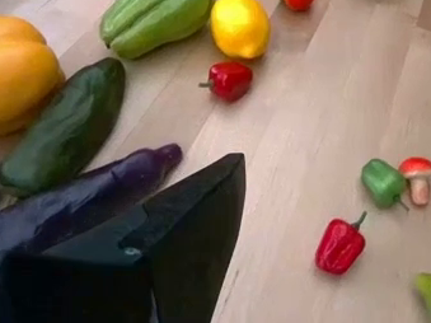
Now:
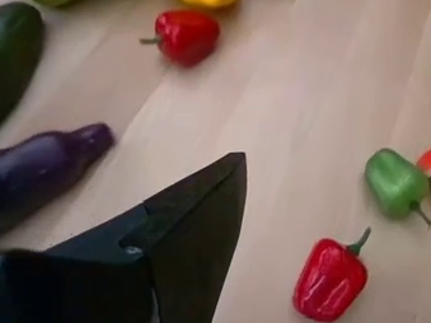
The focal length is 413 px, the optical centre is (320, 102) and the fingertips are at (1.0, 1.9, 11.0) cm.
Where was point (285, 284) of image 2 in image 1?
[308, 251]
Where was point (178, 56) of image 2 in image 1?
[225, 95]
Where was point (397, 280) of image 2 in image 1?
[386, 248]
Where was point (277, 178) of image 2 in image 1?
[298, 181]
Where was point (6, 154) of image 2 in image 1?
[120, 164]
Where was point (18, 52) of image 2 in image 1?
[113, 94]
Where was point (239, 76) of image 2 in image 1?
[268, 109]
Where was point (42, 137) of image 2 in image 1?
[139, 153]
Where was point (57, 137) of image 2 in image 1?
[149, 153]
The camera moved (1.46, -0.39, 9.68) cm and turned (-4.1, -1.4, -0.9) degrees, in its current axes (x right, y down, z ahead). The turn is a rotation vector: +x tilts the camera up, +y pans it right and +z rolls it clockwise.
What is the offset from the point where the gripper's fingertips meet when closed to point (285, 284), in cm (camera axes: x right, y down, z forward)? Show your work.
Same point in image 1: (308, 251)
Lens distortion: small
Without the rotation = (308, 251) rotated by (4.1, 1.4, 0.9) degrees = (316, 218)
Shift in y = 218 - 284 = -66 px
Pixels from centre = 218 - 102 = 116 px
Depth = (focal length · move down - pixels from centre · move ahead) / shift = (413 · (-0.39) - 116 · 9.68) / (-66) = (-161.07 - 1122.88) / (-66) = -1283.95 / (-66) = 19.5 cm
Right of the camera = (x - centre x) · depth / focal length = (285 - 320) · 19.5 / 413 = -1.7 cm
Down from the camera = (y - centre y) · depth / focal length = (284 - 102) · 19.5 / 413 = 8.6 cm
Offset = (right, down, depth) - fingertips = (-1.7, 8.6, 19.5) - (1.0, 1.9, 11.0) = (-2.7, 6.7, 8.5) cm
Between the fingers? no
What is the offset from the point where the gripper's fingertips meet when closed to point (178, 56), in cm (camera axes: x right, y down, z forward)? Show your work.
Same point in image 1: (225, 95)
Lens distortion: small
Without the rotation = (225, 95) rotated by (4.1, 1.4, 0.9) degrees = (236, 64)
Shift in x = 236 - 178 = 58 px
Pixels from centre = 236 - 320 = -84 px
Depth = (focal length · move right - pixels from centre · move ahead) / shift = (413 · 1.46 - (-84) · 9.68) / 58 = (602.98 - (-813.12)) / 58 = 1416.1 / 58 = 24.4 cm
Right of the camera = (x - centre x) · depth / focal length = (178 - 320) · 24.4 / 413 = -8.4 cm
Down from the camera = (y - centre y) · depth / focal length = (56 - 102) · 24.4 / 413 = -2.7 cm
Offset = (right, down, depth) - fingertips = (-8.4, -2.7, 24.4) - (1.0, 1.9, 11.0) = (-9.4, -4.6, 13.4) cm
Between the fingers? no
